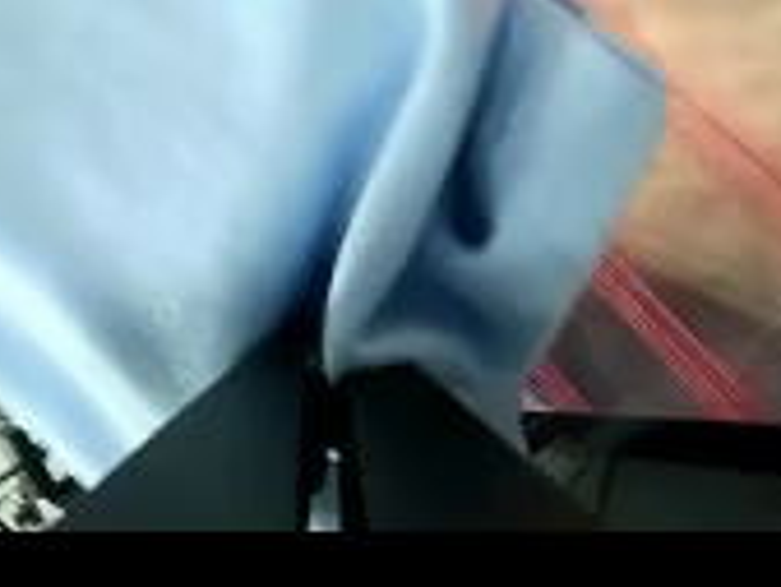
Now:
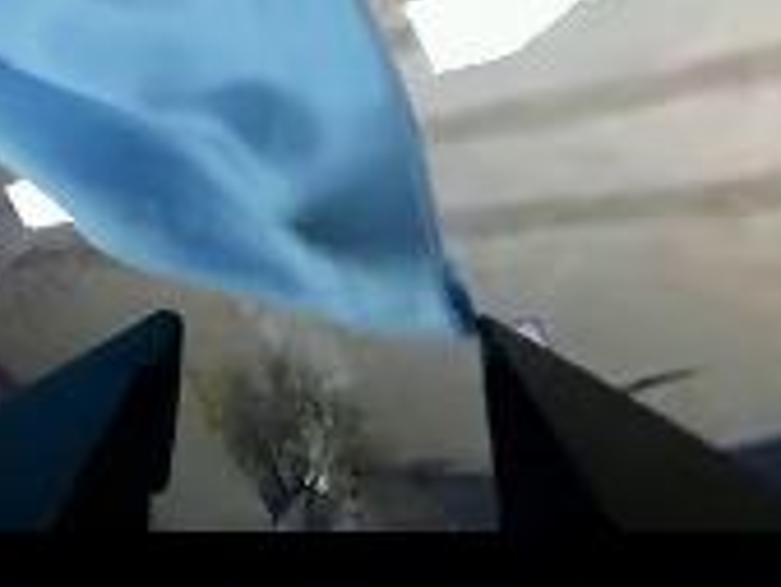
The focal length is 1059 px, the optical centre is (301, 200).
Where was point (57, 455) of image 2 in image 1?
on the gripper
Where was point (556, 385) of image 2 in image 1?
on the gripper
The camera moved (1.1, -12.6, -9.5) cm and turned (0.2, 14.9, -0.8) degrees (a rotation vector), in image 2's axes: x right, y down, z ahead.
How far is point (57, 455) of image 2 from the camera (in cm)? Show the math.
In image 1: it moves with the camera, so can't triangulate
Estimated depth ≈ 15.1 cm
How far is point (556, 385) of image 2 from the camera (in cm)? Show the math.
In image 1: it moves with the camera, so can't triangulate
Estimated depth ≈ 16.6 cm
